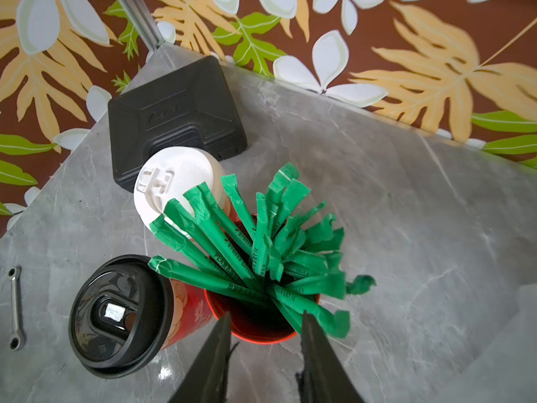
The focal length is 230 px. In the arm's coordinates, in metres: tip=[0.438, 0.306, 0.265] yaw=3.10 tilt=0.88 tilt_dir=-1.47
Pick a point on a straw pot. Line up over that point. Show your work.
Straw pot: pixel (263, 339)
Spot straight below the gripper: (282, 316)
Offset right in the image ≈ -0.015 m
Offset up in the image ≈ -0.016 m
Image right, in the arm's axes = (cos(yaw), sin(yaw)) = (cos(3.10), sin(3.10)) = (-0.999, 0.042)
Image up, in the arm's axes = (-sin(yaw), cos(yaw)) = (-0.042, -0.999)
Move = offset right × image right + offset up × image up = -0.015 × (-0.999, 0.042) + (-0.016) × (-0.042, -0.999) = (0.016, 0.015) m
Target = tip + move = (0.438, 0.306) + (0.016, 0.015) = (0.454, 0.321) m
Length of the move = √(0.016² + 0.015²) = 0.022 m
Lined up to begin with (within 0.02 m)? 0.022 ≥ 0.02, so no
